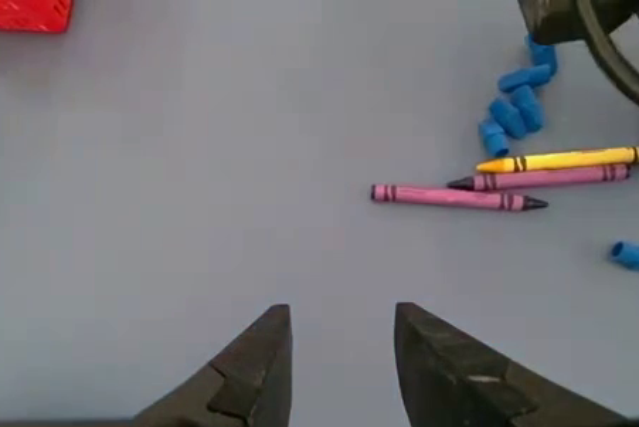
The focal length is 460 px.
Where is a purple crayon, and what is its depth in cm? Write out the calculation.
Location: (386, 192)
Edges: (371, 191), (548, 205)
Size in the image = sqrt((548 - 371)^2 + (205 - 191)^2) = 178 px
Physical size ≈ 9.2 cm
Distance = focal length * physical size / size in the image = 460 * 9.2 / 178 = 23.8 cm
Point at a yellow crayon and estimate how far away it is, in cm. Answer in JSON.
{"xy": [625, 155], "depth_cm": 23.4}
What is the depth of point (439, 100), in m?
0.260
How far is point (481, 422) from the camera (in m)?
0.066
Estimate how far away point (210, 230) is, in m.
0.262
